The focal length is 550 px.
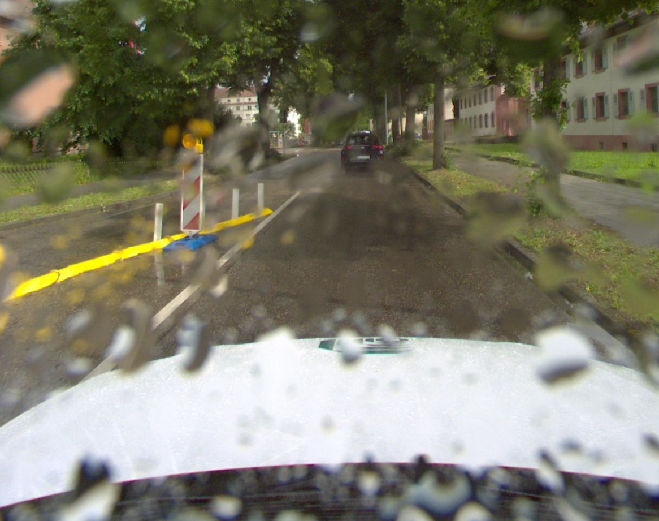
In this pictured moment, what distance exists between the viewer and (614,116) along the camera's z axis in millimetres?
30914

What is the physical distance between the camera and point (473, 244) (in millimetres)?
7354

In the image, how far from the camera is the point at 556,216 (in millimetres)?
7950

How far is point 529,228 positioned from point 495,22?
10.0 feet

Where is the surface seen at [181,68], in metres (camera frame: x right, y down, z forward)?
(-5.04, -6.41, 18.05)

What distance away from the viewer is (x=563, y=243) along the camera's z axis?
6.45 metres

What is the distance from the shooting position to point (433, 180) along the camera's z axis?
15.2m

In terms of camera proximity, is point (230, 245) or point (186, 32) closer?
point (230, 245)

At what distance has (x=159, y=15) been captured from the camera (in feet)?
57.1

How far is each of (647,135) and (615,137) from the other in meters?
3.65

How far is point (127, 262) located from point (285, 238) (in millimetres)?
2102

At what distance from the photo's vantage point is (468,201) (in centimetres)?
1100

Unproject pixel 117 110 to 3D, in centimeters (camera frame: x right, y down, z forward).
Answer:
(-1132, -790, 2899)

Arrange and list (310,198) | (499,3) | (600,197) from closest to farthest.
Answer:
(499,3)
(600,197)
(310,198)

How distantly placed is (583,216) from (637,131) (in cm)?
2515

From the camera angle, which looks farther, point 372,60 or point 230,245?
point 372,60

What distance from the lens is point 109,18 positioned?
1845 centimetres

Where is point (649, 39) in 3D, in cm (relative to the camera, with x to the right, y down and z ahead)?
(1681, -1114, 2610)

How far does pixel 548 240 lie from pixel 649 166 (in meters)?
10.0

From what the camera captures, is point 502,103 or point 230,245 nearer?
point 230,245

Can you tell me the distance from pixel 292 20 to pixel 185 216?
22948 mm

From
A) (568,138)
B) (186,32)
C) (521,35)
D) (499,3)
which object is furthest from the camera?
(568,138)

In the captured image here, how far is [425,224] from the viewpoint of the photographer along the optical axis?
29.2ft
